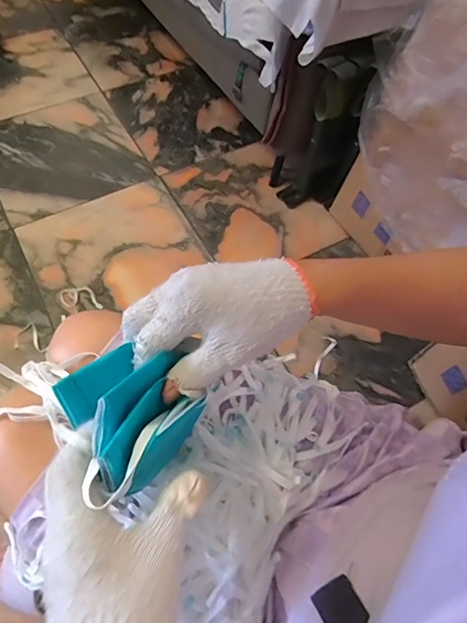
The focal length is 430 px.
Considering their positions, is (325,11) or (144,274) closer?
(325,11)

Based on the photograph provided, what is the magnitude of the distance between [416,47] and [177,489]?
771mm

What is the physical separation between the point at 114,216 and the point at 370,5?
680 mm

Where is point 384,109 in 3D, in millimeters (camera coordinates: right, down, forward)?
(263, -365, 786)

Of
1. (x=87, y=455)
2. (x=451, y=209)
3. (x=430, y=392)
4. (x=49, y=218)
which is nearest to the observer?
(x=87, y=455)

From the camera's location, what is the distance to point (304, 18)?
2.269 feet

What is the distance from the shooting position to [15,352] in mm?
874

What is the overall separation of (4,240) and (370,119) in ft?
2.776

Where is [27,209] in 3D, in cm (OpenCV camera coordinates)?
(-53.1, -26.4, 104.2)

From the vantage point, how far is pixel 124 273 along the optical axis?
0.997 m

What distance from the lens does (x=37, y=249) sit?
0.989 m

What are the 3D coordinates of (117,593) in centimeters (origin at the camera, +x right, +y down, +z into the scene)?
(-6.3, 14.8, 23.0)

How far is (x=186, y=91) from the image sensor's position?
4.291 feet

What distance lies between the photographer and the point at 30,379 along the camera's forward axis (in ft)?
1.334

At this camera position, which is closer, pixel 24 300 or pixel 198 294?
pixel 198 294

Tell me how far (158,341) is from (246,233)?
827mm

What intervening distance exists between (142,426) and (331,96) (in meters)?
0.813

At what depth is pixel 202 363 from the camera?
0.296 meters

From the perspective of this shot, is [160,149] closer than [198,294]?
No

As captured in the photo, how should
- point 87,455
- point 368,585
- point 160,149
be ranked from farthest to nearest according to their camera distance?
point 160,149, point 368,585, point 87,455

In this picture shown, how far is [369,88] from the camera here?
797mm

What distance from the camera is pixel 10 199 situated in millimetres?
1048

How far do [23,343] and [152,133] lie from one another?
70.3 cm
